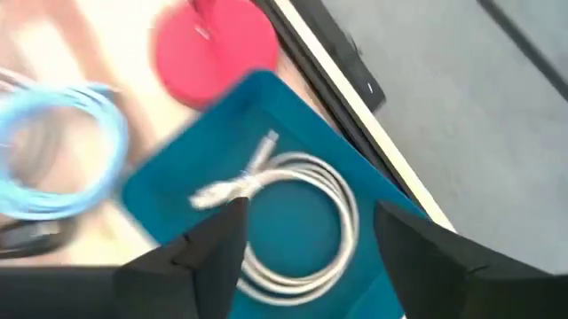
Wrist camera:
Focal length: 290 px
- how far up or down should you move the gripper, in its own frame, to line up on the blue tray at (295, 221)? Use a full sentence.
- In the gripper's frame, the vertical correction needed to align with the blue tray at (295, 221) is 4.7 in down.
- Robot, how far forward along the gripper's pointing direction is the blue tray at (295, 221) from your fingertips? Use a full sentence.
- Moving straight along its axis, the tool tip reaches the level of the blue tray at (295, 221) after 7.1 in.
